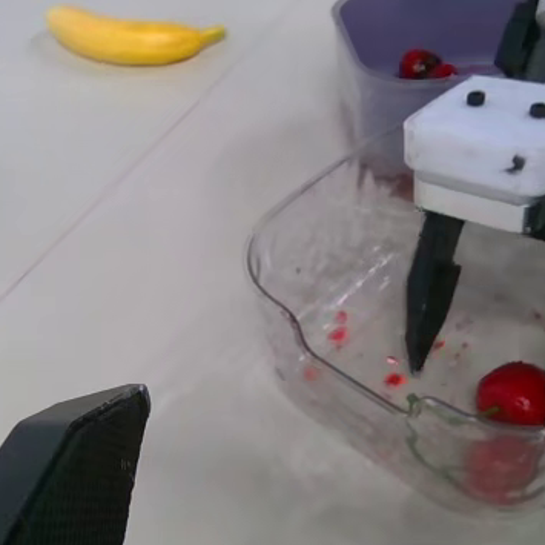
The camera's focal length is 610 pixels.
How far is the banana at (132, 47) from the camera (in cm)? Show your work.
Actual span ≈ 3.8 cm
Edge pixels: (130, 64), (136, 20)
Apparent span = √((136 - 130)² + (64 - 20)²) = 44 px
Depth = focal length · actual span / apparent span = 610 · 3.8 / 44 = 52.7 cm
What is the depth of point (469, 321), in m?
0.303
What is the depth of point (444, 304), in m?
0.265
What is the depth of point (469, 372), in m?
0.282
